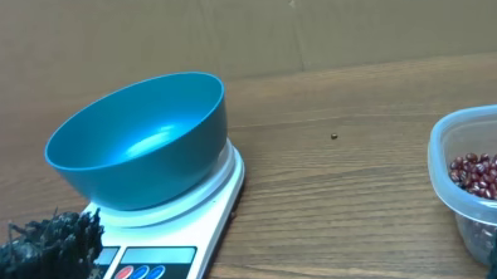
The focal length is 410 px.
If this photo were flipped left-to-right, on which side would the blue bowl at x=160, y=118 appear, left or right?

right

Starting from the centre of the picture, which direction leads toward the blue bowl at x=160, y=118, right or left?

left

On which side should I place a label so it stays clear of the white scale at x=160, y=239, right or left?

right

